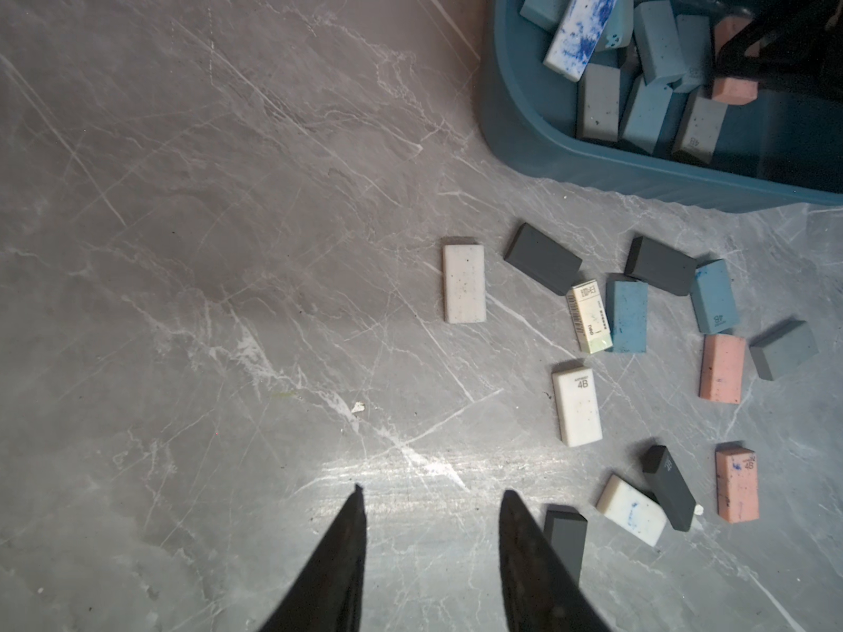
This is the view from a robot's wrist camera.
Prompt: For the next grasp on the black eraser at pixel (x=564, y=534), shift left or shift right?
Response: It's right for the black eraser at pixel (x=564, y=534).

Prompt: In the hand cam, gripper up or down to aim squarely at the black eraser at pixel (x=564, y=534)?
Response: Move down in the image.

